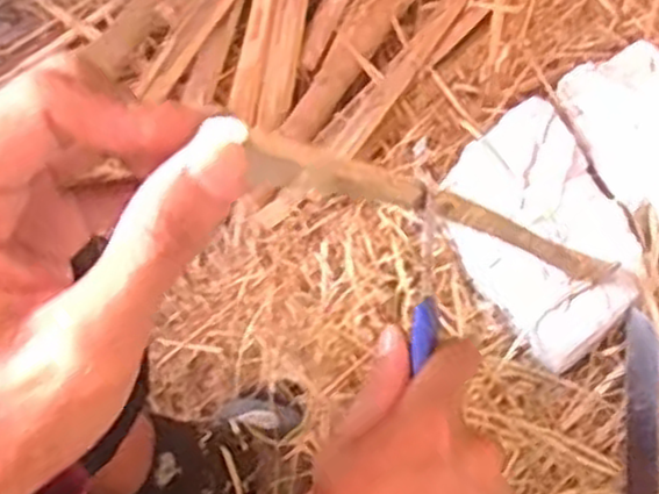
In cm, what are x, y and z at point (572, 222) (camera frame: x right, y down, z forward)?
(20.4, -2.0, 69.9)

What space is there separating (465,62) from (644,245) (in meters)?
0.269

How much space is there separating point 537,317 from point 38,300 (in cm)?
50.8

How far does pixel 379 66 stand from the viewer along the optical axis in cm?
84.6

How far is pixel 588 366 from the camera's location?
0.695 m

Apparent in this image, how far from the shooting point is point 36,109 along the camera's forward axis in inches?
8.57

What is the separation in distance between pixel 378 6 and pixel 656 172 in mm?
331

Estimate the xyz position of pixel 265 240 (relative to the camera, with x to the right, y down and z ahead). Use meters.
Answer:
(-0.055, -0.006, 0.784)

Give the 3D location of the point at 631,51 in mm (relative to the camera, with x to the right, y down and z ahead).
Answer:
(289, -187, 791)

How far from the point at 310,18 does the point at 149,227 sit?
0.688 meters

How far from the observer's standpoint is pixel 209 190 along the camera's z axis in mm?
223

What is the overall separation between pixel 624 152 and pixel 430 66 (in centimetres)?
21.0

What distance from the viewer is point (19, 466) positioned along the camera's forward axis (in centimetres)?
23.1

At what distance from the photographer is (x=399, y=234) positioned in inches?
29.34

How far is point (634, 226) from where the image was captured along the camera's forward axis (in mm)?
690

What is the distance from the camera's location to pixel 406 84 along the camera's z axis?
816 mm

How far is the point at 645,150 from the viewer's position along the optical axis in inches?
28.21
